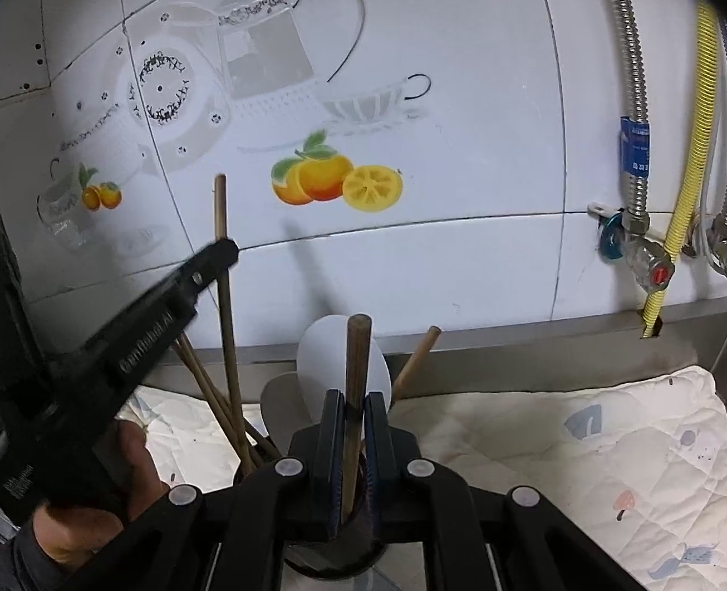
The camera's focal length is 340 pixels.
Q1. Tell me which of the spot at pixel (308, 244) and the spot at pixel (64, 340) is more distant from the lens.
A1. The spot at pixel (64, 340).

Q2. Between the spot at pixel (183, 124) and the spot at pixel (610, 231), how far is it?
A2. Roughly 36.3 centimeters.

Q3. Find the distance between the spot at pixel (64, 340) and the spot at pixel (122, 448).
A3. Roughly 47.9 centimeters.

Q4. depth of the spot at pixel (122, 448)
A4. Roughly 11.6 centimeters.

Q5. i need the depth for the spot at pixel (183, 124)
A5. Roughly 22.5 centimeters.

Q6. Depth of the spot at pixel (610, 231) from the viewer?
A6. Roughly 22.9 centimeters.

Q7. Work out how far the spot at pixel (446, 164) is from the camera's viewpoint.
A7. Roughly 23.3 centimeters.

